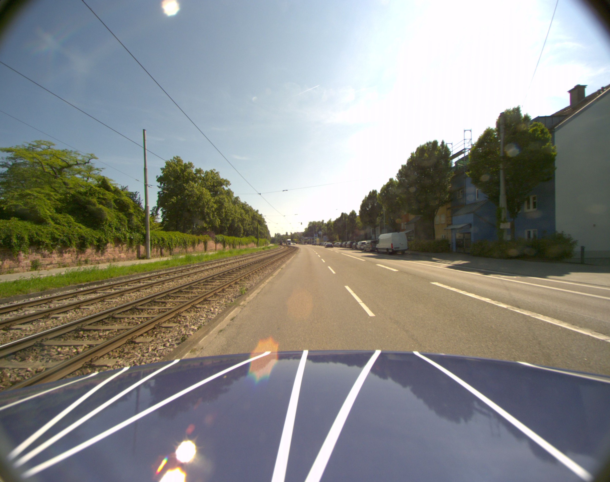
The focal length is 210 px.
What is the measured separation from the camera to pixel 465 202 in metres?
24.4

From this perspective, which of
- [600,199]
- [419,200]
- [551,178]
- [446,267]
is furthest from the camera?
[419,200]

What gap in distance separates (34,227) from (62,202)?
3493 millimetres

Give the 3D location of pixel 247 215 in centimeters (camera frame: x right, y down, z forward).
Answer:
(-1611, -757, 5926)

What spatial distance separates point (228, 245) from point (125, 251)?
26048mm

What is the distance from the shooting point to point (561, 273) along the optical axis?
33.5 ft

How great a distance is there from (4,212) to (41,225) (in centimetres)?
138

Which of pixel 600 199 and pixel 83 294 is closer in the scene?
pixel 83 294

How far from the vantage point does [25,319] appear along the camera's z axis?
17.4ft

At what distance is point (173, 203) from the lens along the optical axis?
32538 millimetres

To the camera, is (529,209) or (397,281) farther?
(529,209)

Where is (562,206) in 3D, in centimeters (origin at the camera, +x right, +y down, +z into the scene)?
(1842, -263, 1538)

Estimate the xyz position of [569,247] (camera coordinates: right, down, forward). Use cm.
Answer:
(1813, 30, 1476)

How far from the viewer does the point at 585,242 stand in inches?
606

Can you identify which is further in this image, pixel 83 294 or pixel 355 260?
pixel 355 260

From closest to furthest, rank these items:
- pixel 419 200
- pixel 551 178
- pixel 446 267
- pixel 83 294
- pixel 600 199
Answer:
1. pixel 83 294
2. pixel 446 267
3. pixel 551 178
4. pixel 600 199
5. pixel 419 200

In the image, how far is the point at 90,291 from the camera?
26.9ft

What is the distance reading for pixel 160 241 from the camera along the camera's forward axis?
21317 mm

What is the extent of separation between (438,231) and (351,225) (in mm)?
36332

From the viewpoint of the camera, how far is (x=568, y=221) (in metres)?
15.4

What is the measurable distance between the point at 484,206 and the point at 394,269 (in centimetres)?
1499

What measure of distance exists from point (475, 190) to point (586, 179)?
23.0 ft

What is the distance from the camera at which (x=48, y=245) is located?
12029 mm
